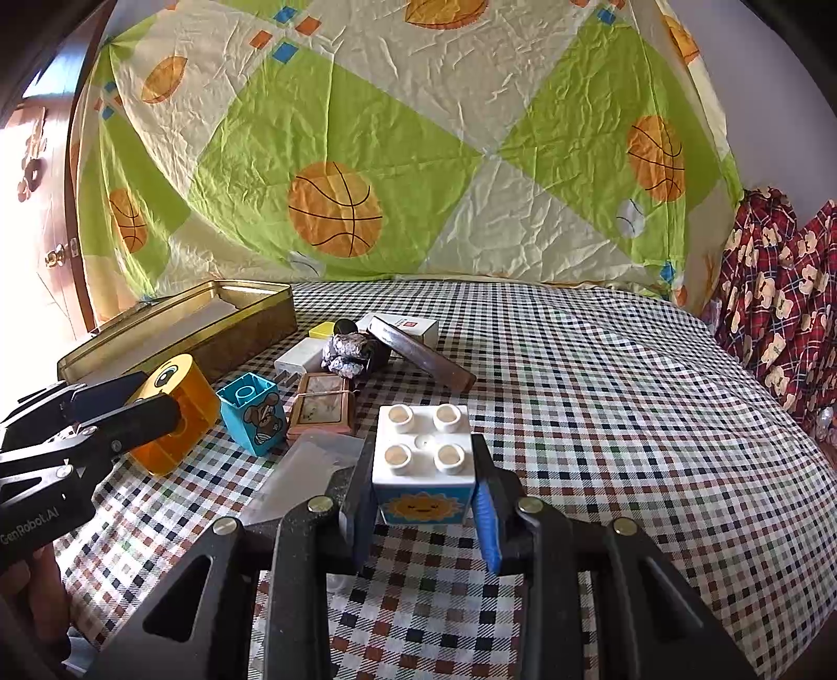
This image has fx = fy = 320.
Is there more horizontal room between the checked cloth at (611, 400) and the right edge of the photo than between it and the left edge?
no

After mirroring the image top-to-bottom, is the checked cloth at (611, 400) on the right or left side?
right

